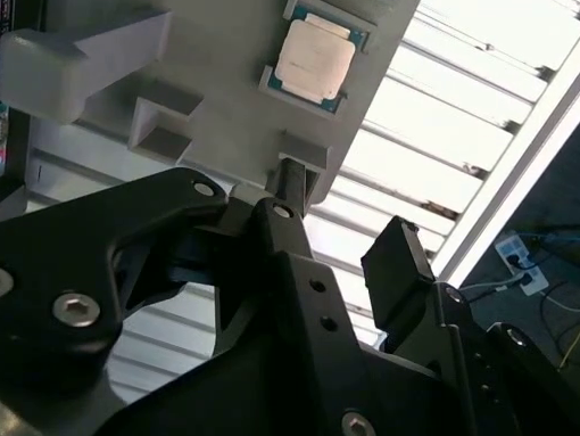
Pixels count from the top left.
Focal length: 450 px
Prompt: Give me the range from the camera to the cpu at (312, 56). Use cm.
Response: Roughly 28.3 cm.

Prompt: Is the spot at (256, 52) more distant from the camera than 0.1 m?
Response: Yes.

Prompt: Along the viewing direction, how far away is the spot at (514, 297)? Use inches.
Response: Roughly 54.5 in.

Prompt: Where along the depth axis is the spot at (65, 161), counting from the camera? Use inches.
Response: 14.0 in from the camera.

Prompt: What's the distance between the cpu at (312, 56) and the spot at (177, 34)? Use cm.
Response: It's about 9.0 cm.

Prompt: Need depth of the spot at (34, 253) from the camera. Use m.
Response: Its depth is about 0.072 m.

